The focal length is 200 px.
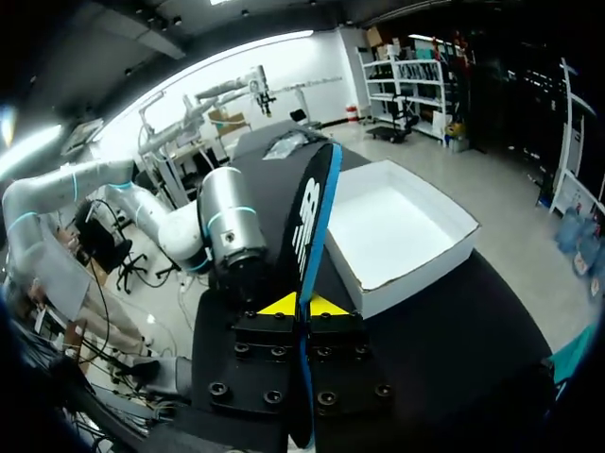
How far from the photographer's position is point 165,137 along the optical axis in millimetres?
1235

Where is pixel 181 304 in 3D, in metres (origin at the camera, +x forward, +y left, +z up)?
(1.425, 1.091, -0.726)

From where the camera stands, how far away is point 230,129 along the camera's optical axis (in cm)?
356.6

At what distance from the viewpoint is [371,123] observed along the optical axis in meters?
4.17

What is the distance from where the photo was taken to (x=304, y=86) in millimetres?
3116

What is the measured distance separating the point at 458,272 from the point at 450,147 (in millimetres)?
3115

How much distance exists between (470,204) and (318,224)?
2.15 meters

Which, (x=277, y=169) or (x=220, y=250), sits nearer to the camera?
(x=220, y=250)

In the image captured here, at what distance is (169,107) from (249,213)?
16.276ft

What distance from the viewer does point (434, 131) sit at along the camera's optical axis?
2.59 metres

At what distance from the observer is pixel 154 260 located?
2126 millimetres

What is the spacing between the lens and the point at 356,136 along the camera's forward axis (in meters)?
3.66

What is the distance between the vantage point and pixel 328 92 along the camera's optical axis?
3975 mm

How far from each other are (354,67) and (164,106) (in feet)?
14.91

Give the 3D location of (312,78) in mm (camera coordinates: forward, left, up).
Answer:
(3719, -186, 3288)

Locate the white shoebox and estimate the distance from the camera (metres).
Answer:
(406, 231), 0.462 metres

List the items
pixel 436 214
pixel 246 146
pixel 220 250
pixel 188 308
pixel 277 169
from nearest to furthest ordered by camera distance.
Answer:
pixel 220 250
pixel 436 214
pixel 277 169
pixel 188 308
pixel 246 146

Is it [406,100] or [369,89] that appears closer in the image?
[406,100]

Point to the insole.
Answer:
(310,217)
